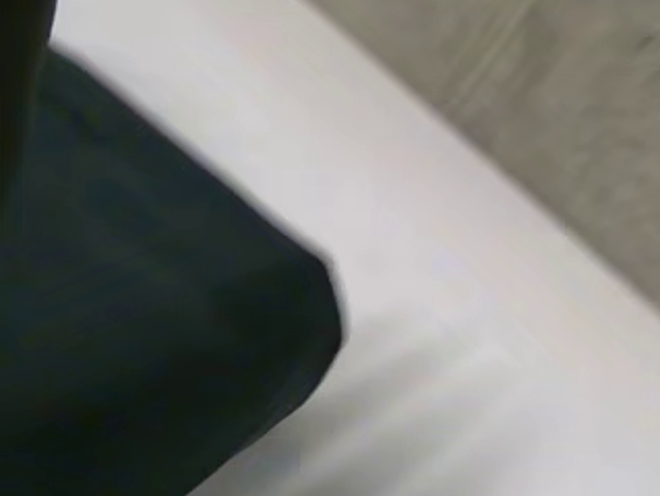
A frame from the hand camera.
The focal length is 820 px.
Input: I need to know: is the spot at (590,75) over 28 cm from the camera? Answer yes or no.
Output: Yes.
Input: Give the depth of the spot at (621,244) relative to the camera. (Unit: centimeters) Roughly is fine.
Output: 61
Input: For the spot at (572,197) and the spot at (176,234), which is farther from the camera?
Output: spot at (572,197)
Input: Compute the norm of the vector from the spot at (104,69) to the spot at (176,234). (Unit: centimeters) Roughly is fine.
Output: 21
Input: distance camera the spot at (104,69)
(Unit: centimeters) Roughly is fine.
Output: 44
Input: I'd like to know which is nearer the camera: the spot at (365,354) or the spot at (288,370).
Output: spot at (288,370)
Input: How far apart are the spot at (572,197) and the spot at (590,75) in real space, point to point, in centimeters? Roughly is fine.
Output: 10
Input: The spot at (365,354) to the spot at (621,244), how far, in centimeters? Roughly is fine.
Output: 33
